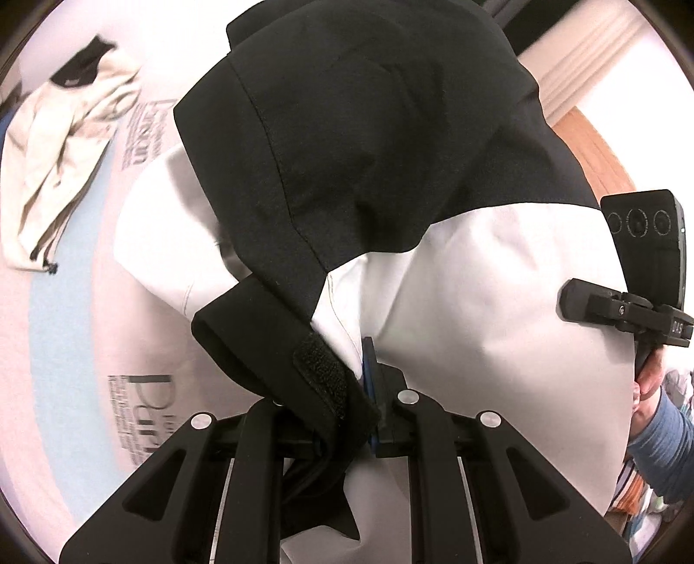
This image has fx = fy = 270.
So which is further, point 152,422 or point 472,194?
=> Point 152,422.
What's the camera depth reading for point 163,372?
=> 0.278 m.
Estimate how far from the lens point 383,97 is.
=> 0.118 m.
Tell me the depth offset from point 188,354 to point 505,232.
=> -0.179 m.
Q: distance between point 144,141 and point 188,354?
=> 0.452 m.
